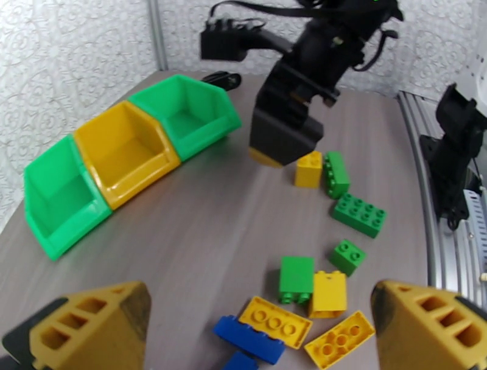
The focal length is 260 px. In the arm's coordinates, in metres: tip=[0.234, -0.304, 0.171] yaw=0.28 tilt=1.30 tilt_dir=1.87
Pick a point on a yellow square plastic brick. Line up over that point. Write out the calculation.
Yellow square plastic brick: pixel (329, 299)
Where the gripper would land: (264, 346)
Error right in the picture ≈ 0.061 m
Error up in the picture ≈ 0.041 m
Picture right, in the arm's axes = (cos(yaw), sin(yaw)) = (cos(0.28), sin(0.28)) = (0.961, 0.276)
Picture up, in the arm's axes = (-sin(yaw), cos(yaw)) = (-0.276, 0.961)
Move = error right * picture right + error up * picture up = 0.061 * (0.961, 0.276) + 0.041 * (-0.276, 0.961) = (0.047, 0.056) m
Target = tip + move = (0.234, -0.304) + (0.047, 0.056) = (0.281, -0.248) m
Distance to move = sqrt(0.047^2 + 0.056^2) = 0.073 m
Lined up before moving (within 0.02 m)? 0.073 >= 0.02, so no
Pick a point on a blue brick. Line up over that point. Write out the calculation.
Blue brick: pixel (252, 342)
Where the gripper would land: (264, 346)
Error right in the picture ≈ -0.009 m
Error up in the picture ≈ 0.004 m
Picture right, in the arm's axes = (cos(yaw), sin(yaw)) = (cos(0.28), sin(0.28)) = (0.961, 0.276)
Picture up, in the arm's axes = (-sin(yaw), cos(yaw)) = (-0.276, 0.961)
Move = error right * picture right + error up * picture up = -0.009 * (0.961, 0.276) + 0.004 * (-0.276, 0.961) = (-0.010, 0.001) m
Target = tip + move = (0.234, -0.304) + (-0.010, 0.001) = (0.224, -0.303) m
Distance to move = sqrt((-0.010)^2 + 0.001^2) = 0.010 m
Lined up before moving (within 0.02 m)? 0.010 < 0.02, so yes
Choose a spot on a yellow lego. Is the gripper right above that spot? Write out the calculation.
Yellow lego: pixel (281, 324)
Where the gripper would land: (264, 346)
Error right in the picture ≈ 0.016 m
Error up in the picture ≈ 0.024 m
Picture right, in the arm's axes = (cos(yaw), sin(yaw)) = (cos(0.28), sin(0.28)) = (0.961, 0.276)
Picture up, in the arm's axes = (-sin(yaw), cos(yaw)) = (-0.276, 0.961)
Move = error right * picture right + error up * picture up = 0.016 * (0.961, 0.276) + 0.024 * (-0.276, 0.961) = (0.009, 0.027) m
Target = tip + move = (0.234, -0.304) + (0.009, 0.027) = (0.243, -0.277) m
Distance to move = sqrt(0.009^2 + 0.027^2) = 0.028 m
Lined up (within 0.02 m)? 0.028 >= 0.02, so no
